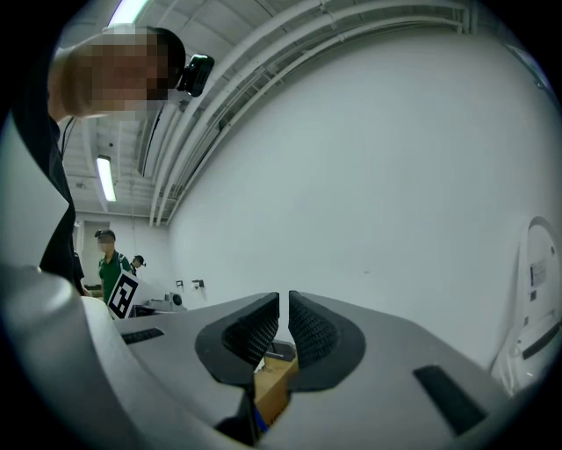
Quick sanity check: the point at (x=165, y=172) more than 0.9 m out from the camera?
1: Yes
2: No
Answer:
1
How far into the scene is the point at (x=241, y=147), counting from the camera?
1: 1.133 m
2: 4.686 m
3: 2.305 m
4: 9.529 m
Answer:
1
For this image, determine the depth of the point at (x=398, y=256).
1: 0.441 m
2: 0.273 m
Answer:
1
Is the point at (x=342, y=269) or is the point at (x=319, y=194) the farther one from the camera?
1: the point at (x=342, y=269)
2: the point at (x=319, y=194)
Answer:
2
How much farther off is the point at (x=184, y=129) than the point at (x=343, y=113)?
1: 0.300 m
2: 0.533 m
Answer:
2
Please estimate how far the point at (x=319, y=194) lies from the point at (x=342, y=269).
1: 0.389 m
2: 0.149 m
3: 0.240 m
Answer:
1
